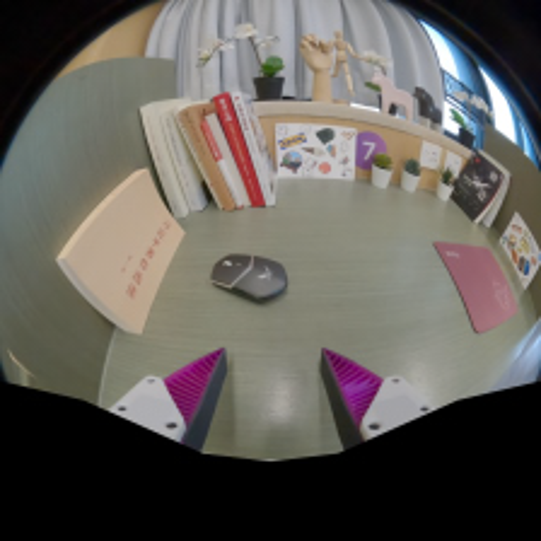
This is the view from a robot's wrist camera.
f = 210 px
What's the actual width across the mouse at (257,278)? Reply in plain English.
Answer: Best guess: 53 mm.
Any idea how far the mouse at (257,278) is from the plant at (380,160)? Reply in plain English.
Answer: I'd say 464 mm.
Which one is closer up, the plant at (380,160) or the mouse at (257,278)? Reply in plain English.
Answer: The mouse is closer.
